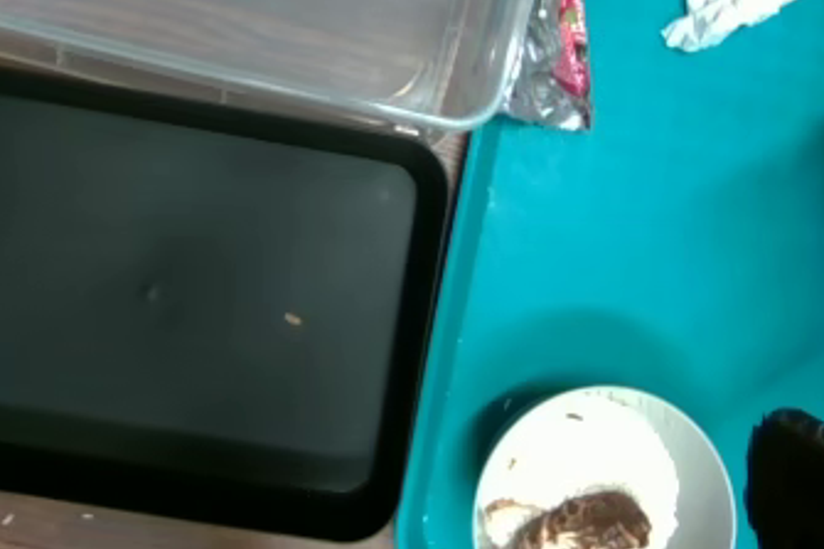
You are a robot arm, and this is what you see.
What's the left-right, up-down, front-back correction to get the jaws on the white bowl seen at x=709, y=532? right: 16.0 cm, down: 25.1 cm and forward: 18.8 cm
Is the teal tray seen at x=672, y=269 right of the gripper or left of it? right
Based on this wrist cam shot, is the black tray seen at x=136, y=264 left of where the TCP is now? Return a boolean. true
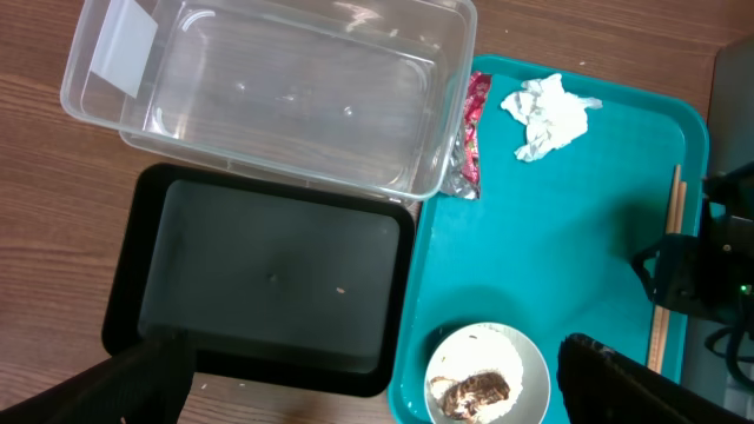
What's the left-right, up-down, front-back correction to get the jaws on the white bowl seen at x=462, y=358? right: 8.7 cm, down: 23.4 cm and forward: 21.5 cm
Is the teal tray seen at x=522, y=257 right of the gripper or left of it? right
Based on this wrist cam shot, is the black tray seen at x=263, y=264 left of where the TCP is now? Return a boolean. true
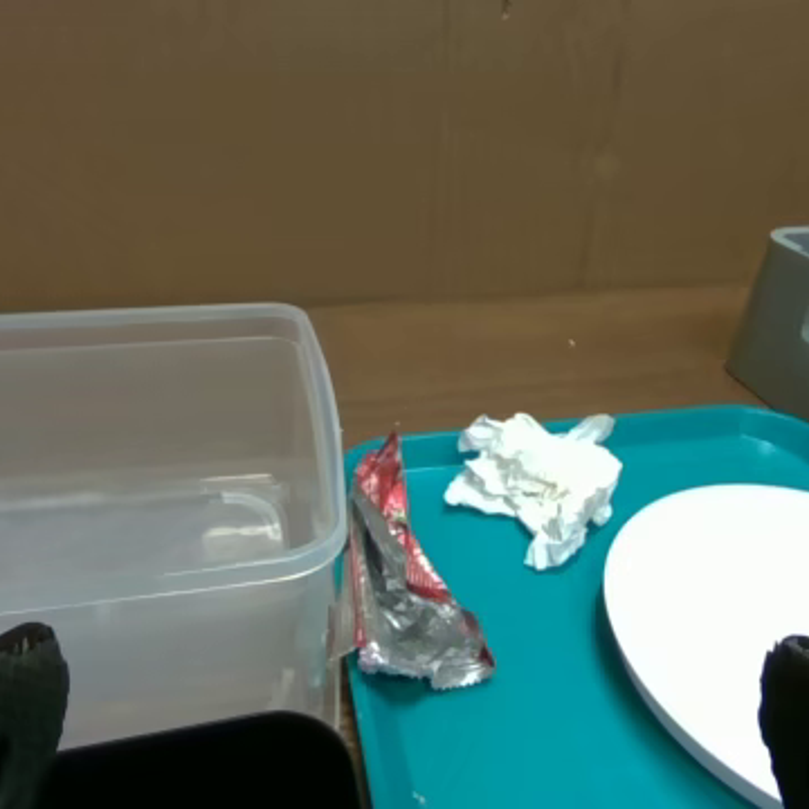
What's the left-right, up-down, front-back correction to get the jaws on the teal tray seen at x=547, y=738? right: 4.9 cm, down: 15.8 cm and forward: 11.9 cm
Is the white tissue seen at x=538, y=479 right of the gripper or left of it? right
